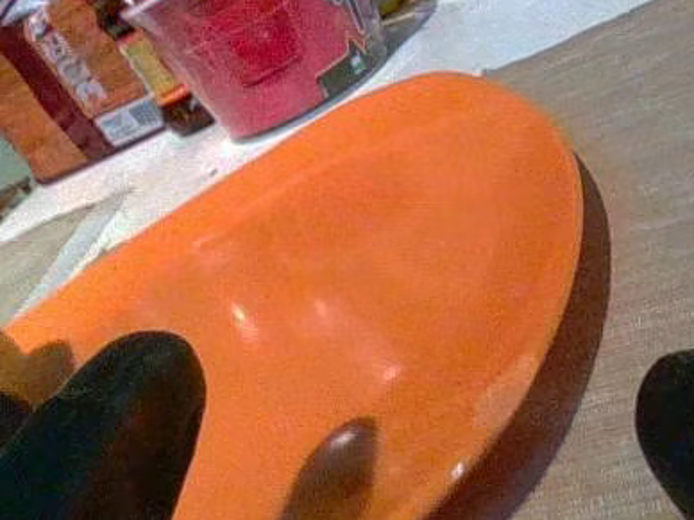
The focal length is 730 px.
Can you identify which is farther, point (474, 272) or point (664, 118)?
point (664, 118)

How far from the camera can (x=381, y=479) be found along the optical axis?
4.92 inches

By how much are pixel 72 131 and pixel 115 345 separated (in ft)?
1.645

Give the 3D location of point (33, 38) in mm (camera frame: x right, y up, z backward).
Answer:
(-214, 150, -512)

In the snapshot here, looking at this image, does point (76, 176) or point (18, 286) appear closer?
point (18, 286)

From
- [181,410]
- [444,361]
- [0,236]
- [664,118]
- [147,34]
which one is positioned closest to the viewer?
[181,410]

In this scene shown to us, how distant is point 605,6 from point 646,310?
0.190 m

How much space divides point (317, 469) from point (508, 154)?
0.298ft

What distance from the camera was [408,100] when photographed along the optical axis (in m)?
0.238

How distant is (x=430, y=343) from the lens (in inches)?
6.11

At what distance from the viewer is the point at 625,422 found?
0.112m

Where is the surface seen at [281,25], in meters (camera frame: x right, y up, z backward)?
(-0.030, 0.107, -0.344)

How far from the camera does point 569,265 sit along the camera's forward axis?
0.132 metres

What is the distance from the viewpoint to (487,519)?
110mm

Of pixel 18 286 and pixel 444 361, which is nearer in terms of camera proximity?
pixel 444 361

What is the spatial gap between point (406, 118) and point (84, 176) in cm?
38.2

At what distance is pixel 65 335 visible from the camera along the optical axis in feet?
0.876

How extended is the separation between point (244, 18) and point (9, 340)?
0.174m

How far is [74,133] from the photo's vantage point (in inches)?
21.72

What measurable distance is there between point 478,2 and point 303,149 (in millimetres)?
174

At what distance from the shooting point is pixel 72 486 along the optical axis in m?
0.065

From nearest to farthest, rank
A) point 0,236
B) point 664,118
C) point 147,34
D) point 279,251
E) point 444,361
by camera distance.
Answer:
point 444,361
point 664,118
point 279,251
point 147,34
point 0,236

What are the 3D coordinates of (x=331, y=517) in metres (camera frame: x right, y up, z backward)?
(-0.003, -0.046, -0.127)
